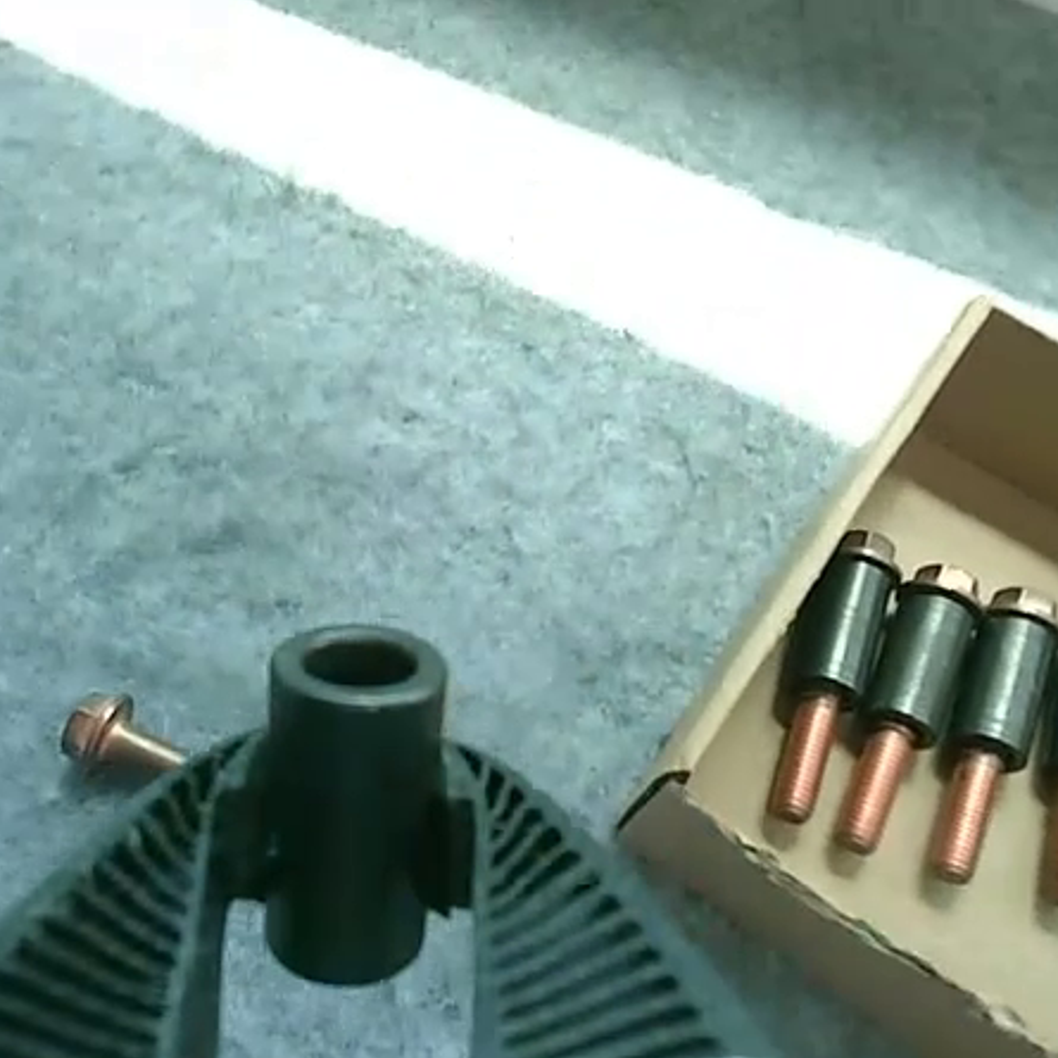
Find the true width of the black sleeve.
1.9 centimetres

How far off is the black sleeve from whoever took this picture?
10.2 centimetres

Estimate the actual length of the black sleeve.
3.7 centimetres

